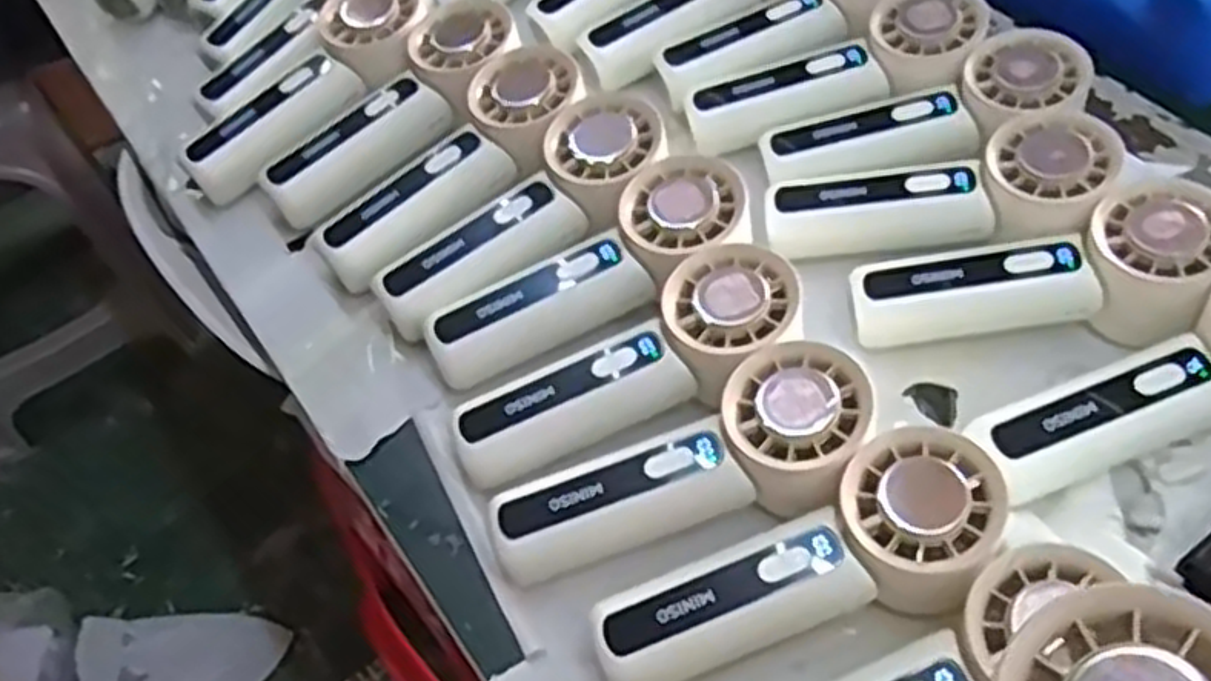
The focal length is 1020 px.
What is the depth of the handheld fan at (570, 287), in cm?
45.3
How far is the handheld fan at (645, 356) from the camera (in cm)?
42.1
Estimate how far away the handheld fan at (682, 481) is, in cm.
39.2
